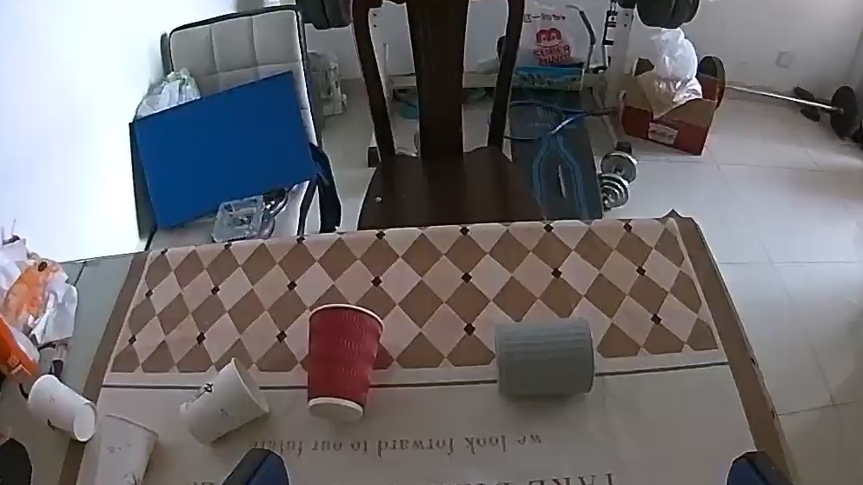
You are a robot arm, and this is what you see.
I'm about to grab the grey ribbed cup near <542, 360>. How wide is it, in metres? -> 0.105 metres
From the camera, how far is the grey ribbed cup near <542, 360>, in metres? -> 0.561 metres
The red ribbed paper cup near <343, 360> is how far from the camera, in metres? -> 0.560 metres
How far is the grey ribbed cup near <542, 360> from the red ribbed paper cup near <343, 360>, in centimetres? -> 21.4 centimetres
